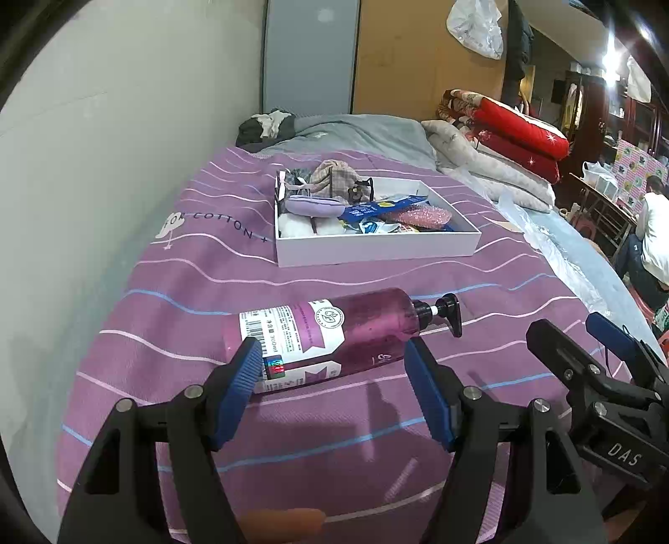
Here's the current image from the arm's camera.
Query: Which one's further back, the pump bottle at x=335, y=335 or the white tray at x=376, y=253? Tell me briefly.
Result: Farther: the white tray
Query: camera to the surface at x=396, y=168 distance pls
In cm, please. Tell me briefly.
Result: I'd say 51.5 centimetres.
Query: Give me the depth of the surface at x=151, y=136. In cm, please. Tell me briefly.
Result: Maybe 36.2 centimetres.
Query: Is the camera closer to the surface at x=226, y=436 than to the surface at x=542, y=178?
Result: Yes.
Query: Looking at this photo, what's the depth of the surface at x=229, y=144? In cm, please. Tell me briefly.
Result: It's roughly 78.8 centimetres from the lens.
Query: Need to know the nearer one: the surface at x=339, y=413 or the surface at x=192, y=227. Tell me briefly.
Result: The surface at x=339, y=413, I think.
